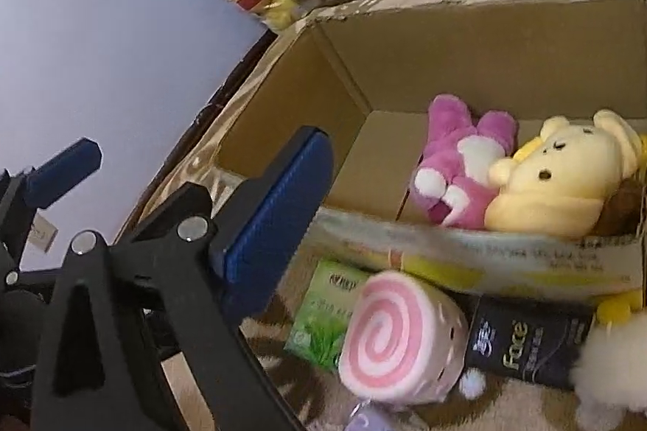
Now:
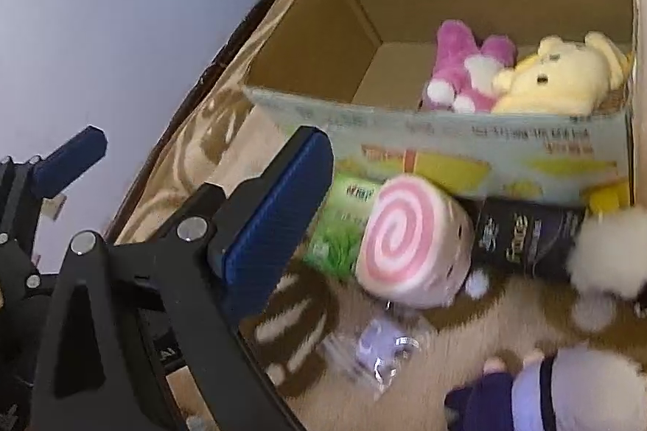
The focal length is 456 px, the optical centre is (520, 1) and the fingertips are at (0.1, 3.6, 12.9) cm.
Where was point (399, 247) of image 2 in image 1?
[384, 350]
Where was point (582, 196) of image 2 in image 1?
[589, 300]
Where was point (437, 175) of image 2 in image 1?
[426, 273]
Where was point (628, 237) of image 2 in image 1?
[639, 350]
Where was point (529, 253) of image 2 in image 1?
[529, 360]
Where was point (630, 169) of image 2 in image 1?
[644, 281]
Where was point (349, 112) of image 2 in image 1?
[324, 213]
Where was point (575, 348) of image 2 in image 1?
out of view
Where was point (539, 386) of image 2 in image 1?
out of view
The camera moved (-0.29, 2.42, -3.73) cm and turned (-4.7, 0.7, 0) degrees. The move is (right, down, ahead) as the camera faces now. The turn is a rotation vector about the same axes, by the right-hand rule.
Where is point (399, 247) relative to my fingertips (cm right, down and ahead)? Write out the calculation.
In image 1: (384, 350)
Lens distortion: too large to triangulate
Depth by eye ≈ 22.4 cm
Right of the camera ≈ -6.9 cm
Down from the camera ≈ 13.9 cm
Offset = (right, down, depth) - fingertips = (-6.9, 13.9, 22.4) - (0.1, 3.6, 12.9) = (-7.0, 10.3, 9.5) cm
Would closing now pinch that exact spot? no
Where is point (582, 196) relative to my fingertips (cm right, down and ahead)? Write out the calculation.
In image 1: (589, 300)
Lens distortion: too large to triangulate
Depth by eye ≈ 24.3 cm
Right of the camera ≈ 3.6 cm
Down from the camera ≈ 11.2 cm
Offset = (right, down, depth) - fingertips = (3.6, 11.2, 24.3) - (0.1, 3.6, 12.9) = (3.5, 7.6, 11.4) cm
Would closing now pinch that exact spot? no
